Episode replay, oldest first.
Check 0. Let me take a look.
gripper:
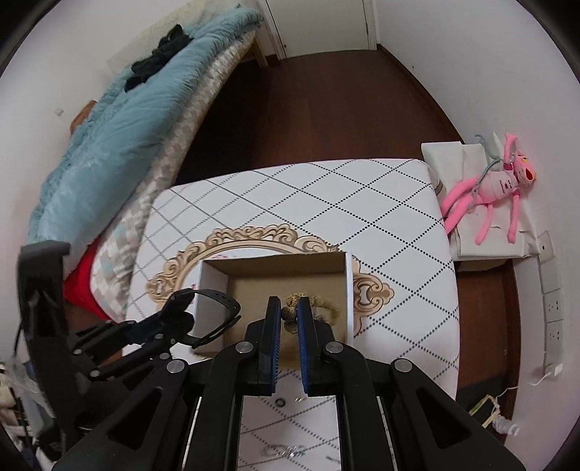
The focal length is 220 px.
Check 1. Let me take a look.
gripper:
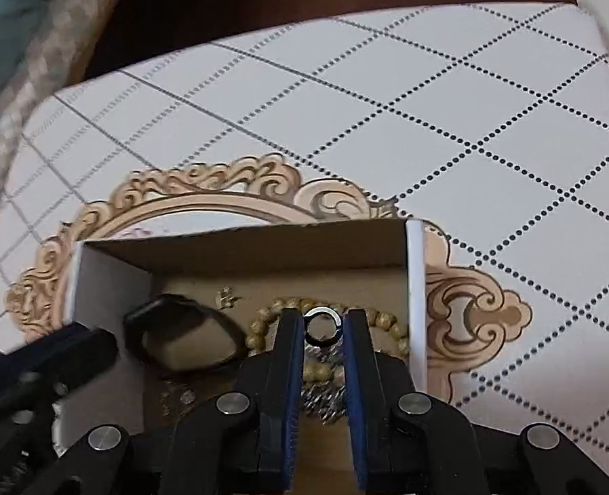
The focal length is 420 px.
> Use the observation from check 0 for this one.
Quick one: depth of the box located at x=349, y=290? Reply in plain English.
I'd estimate 21.6 cm.
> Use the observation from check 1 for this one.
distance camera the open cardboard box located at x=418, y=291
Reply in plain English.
Maybe 15.1 cm.
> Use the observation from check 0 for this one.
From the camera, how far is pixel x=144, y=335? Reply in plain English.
Close to 15.3 cm.
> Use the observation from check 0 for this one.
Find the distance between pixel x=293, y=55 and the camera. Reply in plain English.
I'd say 152.1 cm.
